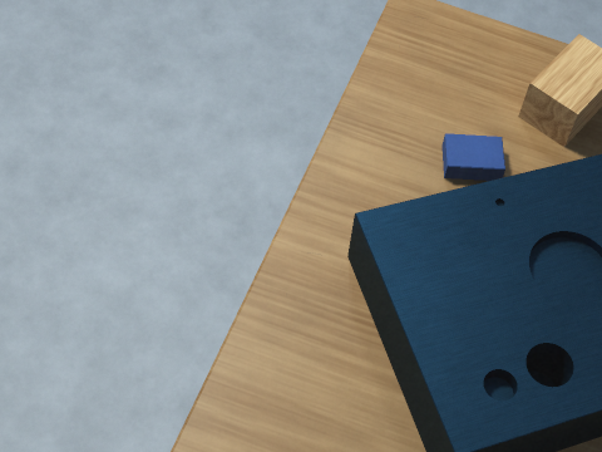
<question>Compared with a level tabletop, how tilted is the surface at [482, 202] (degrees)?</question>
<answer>0</answer>
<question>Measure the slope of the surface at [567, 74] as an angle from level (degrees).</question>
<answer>0</answer>
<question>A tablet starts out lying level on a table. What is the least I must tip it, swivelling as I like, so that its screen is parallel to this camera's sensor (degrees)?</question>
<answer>34</answer>
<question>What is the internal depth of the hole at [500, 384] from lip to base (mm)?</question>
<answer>11</answer>
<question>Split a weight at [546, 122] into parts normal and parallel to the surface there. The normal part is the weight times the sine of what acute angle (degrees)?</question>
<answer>0</answer>
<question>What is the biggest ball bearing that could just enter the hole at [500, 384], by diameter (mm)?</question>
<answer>20</answer>
